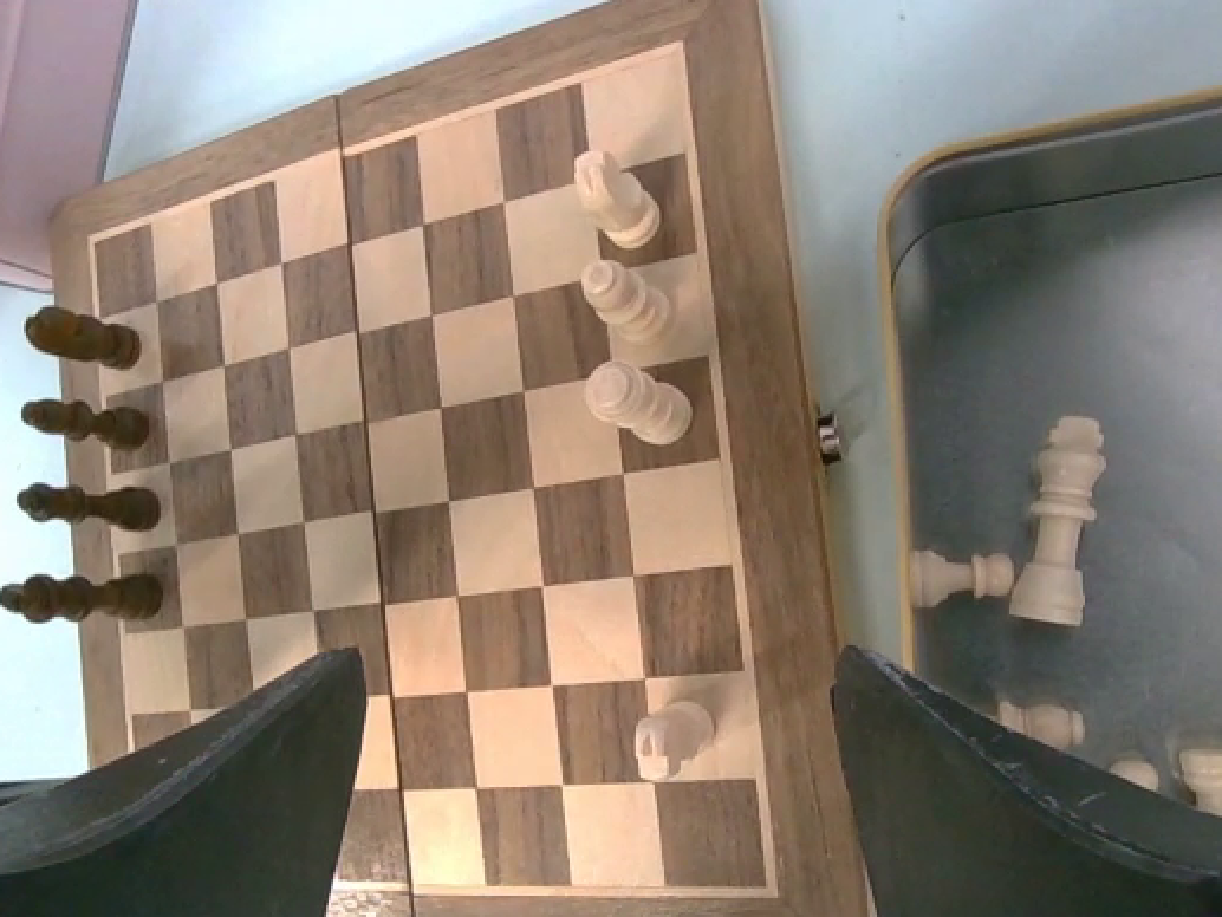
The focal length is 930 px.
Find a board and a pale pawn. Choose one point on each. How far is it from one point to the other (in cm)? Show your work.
Board: pixel (381, 464), depth ≈ 30.3 cm
Pale pawn: pixel (622, 209), depth ≈ 24.9 cm
Gap in the image plane ≈ 10.0 cm
Depth gap = 30.3 - 24.9 = 5.4 cm
Total distance = √(gap in the image plane² + depth gap²) = √(10.0² + 5.4²) = 11.4 cm
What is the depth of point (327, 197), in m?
0.312
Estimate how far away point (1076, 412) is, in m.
0.249
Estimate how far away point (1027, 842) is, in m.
0.082
